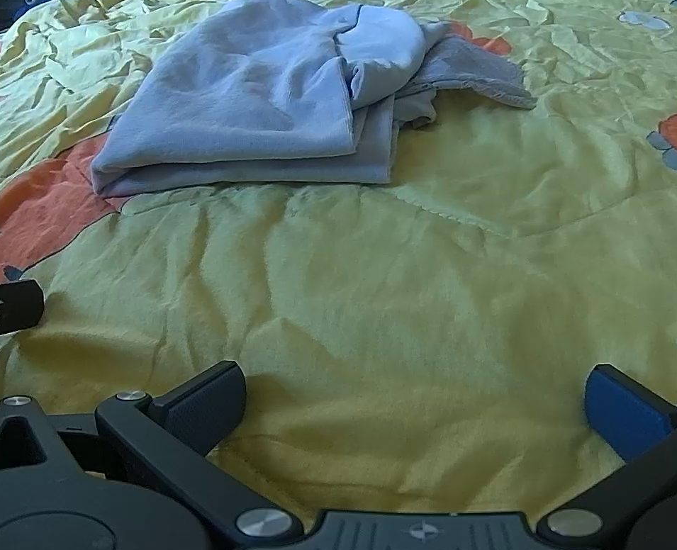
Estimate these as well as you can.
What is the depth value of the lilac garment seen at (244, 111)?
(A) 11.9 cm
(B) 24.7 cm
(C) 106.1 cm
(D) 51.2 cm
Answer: B
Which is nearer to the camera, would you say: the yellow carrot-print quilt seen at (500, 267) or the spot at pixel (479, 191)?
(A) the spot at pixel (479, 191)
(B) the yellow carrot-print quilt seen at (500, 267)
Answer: B
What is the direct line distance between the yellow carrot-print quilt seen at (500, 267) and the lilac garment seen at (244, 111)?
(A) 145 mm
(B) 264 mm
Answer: A
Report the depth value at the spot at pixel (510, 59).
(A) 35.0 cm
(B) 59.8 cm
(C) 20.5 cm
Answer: A
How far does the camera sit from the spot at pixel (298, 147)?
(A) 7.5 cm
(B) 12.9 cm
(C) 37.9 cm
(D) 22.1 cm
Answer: D
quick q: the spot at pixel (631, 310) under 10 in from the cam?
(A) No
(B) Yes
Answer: B
